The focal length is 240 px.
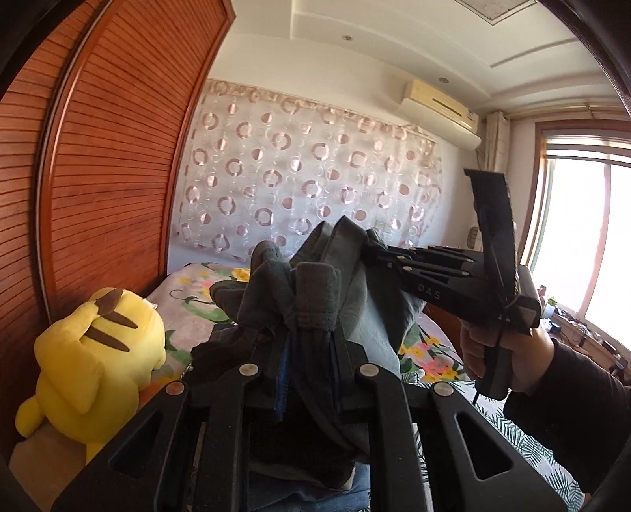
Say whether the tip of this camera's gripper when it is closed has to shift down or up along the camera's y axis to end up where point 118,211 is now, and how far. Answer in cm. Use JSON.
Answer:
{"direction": "up", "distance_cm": 20.2}

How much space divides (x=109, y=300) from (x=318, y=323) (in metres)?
0.475

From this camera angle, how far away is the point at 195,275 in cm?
99.0

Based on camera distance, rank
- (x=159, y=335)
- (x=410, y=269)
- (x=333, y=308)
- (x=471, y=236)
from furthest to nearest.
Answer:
(x=471, y=236), (x=159, y=335), (x=410, y=269), (x=333, y=308)

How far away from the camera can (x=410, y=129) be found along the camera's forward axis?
173.6 cm

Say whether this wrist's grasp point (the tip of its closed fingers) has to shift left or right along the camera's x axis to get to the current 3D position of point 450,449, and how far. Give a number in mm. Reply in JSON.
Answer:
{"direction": "right", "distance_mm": 37}

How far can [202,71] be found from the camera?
2.404ft

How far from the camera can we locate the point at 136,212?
0.673 metres

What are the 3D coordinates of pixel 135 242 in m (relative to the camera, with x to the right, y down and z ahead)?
(-0.623, -0.085, 0.714)

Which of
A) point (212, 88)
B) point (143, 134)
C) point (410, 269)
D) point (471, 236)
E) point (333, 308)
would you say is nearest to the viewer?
point (333, 308)

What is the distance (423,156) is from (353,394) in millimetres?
2210

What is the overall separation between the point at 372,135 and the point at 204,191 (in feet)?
4.634

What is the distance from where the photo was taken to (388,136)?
5.706 feet

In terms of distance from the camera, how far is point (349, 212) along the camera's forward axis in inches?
75.03

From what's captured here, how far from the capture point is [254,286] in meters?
0.123

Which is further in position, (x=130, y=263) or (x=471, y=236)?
(x=471, y=236)

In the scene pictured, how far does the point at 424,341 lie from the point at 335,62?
216.5 centimetres

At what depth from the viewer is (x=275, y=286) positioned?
4.63 inches

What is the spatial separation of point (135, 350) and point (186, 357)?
0.197m

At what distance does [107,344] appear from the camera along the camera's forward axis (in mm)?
311

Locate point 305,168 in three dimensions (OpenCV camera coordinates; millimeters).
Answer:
(-31, -751, 1776)

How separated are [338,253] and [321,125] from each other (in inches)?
73.75

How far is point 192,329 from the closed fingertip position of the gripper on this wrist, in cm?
63.4

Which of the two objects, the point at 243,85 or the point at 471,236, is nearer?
the point at 243,85

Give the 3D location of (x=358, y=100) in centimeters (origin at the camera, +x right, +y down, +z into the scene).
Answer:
(40.0, -136.6, 164.3)

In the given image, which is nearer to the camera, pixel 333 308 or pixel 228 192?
pixel 333 308

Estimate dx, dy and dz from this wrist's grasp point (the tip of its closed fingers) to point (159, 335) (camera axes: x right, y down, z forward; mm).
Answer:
(-336, 120, 326)
